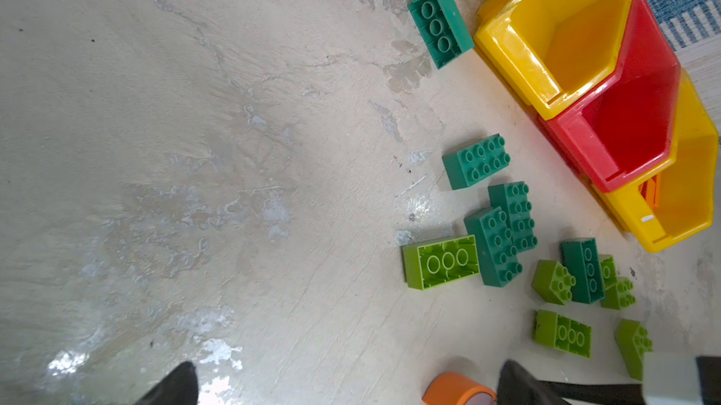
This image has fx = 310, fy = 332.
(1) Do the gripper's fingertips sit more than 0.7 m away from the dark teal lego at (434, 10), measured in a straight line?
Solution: Nope
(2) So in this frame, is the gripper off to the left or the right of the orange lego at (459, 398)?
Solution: left
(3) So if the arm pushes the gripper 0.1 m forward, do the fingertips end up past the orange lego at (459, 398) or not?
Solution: Yep
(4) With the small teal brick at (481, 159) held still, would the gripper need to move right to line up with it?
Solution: Yep
